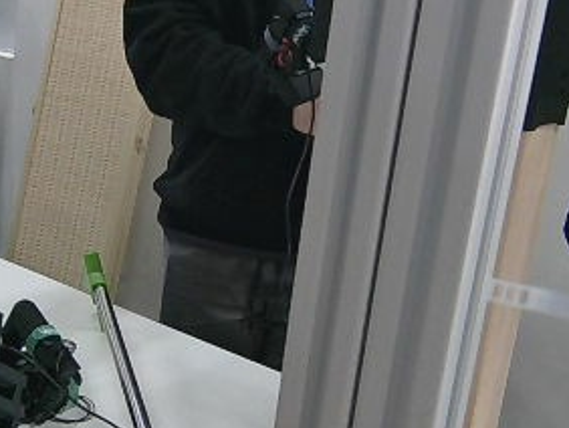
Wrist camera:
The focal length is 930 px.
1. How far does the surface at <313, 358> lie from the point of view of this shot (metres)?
0.34
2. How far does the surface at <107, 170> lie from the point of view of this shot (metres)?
2.63
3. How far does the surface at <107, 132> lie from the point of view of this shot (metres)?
2.63
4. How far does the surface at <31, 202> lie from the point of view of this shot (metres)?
2.74
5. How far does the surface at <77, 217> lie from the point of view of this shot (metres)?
2.67
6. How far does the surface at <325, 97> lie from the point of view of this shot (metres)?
0.32
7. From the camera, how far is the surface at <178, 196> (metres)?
1.43
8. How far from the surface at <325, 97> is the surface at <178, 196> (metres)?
1.12
